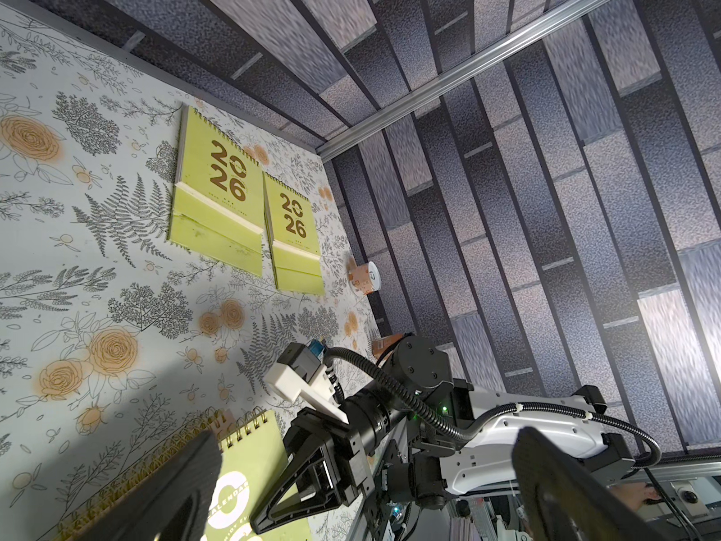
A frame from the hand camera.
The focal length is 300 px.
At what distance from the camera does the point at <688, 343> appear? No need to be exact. 27 inches
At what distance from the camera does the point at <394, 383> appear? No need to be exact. 12 inches
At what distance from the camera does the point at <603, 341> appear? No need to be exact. 29 inches
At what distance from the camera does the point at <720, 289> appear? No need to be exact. 26 inches
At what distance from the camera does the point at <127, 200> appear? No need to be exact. 13 inches
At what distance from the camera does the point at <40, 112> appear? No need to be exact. 11 inches
